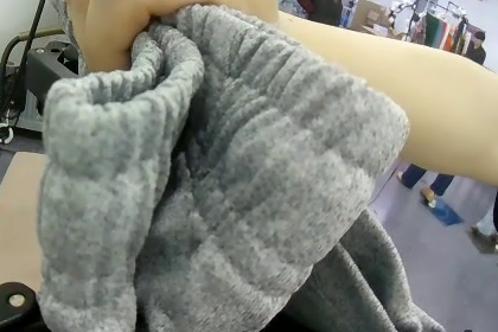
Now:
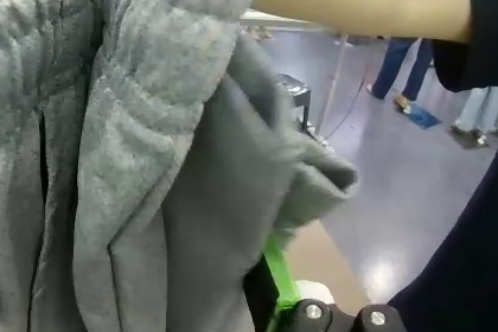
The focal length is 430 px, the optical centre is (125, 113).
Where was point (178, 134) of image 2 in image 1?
moved
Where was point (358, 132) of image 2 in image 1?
[380, 218]
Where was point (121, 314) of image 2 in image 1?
out of view
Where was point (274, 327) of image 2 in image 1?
on the gripper
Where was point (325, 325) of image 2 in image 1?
on the gripper
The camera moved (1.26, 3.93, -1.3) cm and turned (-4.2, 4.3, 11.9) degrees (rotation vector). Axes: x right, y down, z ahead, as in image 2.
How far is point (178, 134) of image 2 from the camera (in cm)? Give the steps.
Same point in image 1: it moved, so can't triangulate
Estimated depth ≈ 8.6 cm
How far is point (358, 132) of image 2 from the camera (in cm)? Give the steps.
Same point in image 1: (380, 218)
Lens distortion: too large to triangulate
Estimated depth ≈ 262.1 cm
